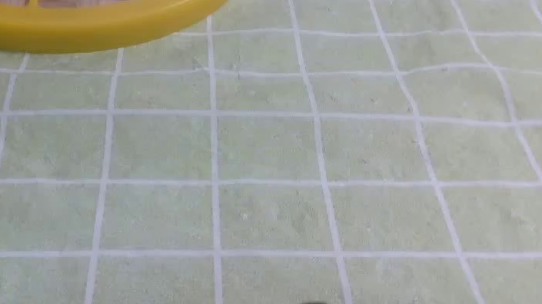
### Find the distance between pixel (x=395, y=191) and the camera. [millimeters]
approximately 302 mm

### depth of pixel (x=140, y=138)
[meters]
approximately 0.313 m

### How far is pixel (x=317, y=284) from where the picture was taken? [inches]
approximately 10.3 in

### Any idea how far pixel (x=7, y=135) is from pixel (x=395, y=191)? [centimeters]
approximately 17.4 cm

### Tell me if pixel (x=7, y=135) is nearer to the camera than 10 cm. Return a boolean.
false

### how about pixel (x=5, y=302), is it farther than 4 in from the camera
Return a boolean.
true

